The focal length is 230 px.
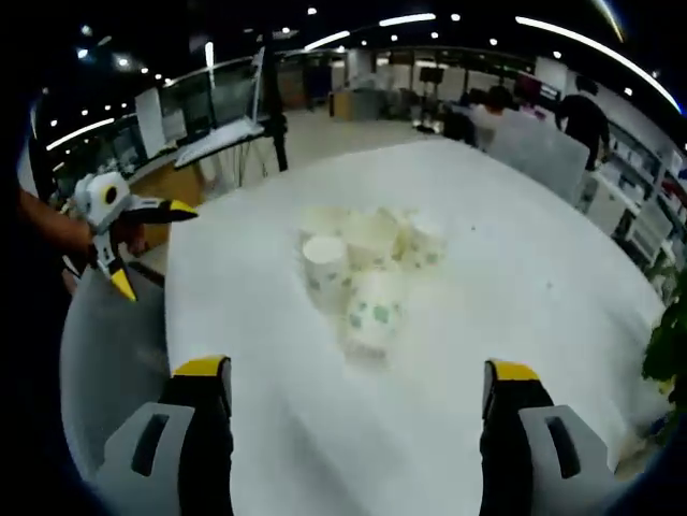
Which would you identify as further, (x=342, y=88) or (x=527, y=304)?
(x=342, y=88)

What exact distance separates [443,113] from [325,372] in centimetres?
514.6

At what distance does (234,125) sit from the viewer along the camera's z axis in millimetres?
664

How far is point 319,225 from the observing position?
298 mm

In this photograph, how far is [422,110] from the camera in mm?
3867

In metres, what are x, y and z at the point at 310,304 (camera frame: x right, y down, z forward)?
(-0.059, 0.060, 0.307)

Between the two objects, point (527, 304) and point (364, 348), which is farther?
point (527, 304)

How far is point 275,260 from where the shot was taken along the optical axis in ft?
1.205

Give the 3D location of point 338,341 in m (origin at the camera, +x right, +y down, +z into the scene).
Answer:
(-0.018, 0.098, 0.268)

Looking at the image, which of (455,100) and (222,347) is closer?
(222,347)

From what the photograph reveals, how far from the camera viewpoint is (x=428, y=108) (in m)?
3.796

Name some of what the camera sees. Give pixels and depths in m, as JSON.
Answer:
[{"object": "paper cups", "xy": [365, 274], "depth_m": 0.257}]

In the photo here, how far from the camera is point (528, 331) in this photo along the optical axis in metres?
0.255

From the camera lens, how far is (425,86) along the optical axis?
350.1 cm

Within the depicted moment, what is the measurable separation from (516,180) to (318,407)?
913 mm

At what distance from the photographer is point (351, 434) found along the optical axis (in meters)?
0.187

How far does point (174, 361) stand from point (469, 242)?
0.539m

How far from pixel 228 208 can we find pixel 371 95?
4.787 meters
